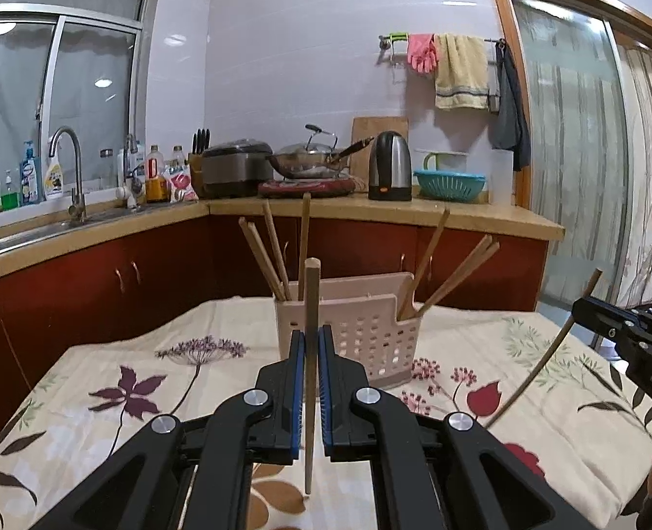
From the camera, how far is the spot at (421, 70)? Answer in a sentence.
The distance from the camera to the spot at (421, 70) is 0.99 meters.
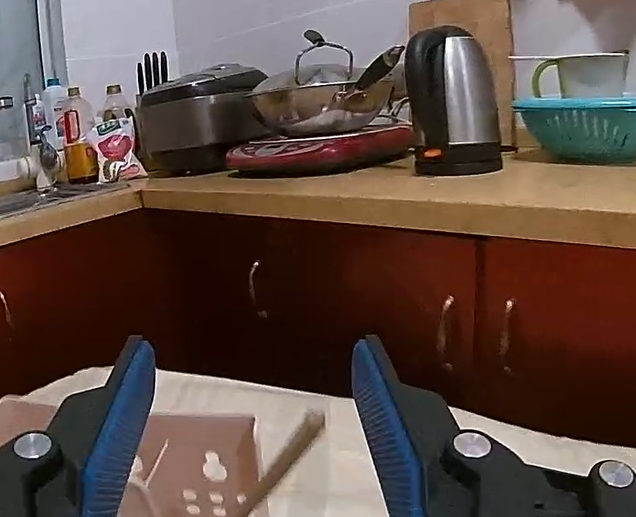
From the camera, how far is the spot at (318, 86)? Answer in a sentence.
The distance from the camera to the spot at (318, 86) is 0.91 meters.
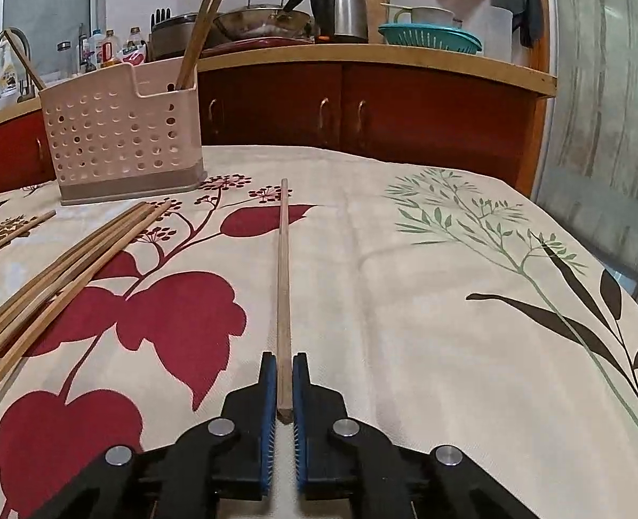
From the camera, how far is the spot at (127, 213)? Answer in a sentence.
The distance from the camera to the spot at (127, 213) is 0.27 meters.
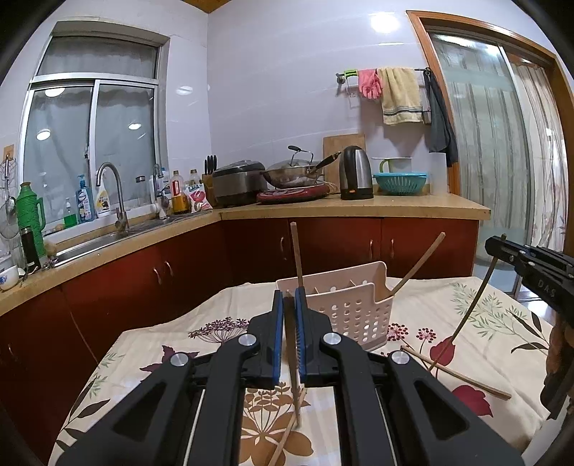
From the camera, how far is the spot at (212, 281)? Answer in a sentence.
The distance from the camera to the spot at (212, 281) is 0.98 meters.
